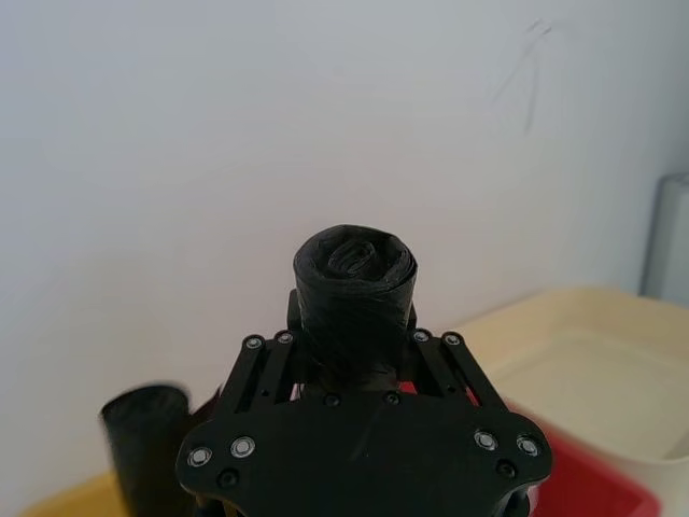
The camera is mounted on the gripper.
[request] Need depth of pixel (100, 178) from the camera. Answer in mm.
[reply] Approx. 310mm
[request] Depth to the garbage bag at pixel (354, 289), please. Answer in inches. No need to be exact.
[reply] Approx. 5in
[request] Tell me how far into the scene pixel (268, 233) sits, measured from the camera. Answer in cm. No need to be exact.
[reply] Approx. 39cm
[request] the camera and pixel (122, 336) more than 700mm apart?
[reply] No
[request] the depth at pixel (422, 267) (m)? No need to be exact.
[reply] Approx. 0.51m
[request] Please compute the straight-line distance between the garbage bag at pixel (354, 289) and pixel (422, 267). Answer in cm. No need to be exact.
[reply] Approx. 39cm
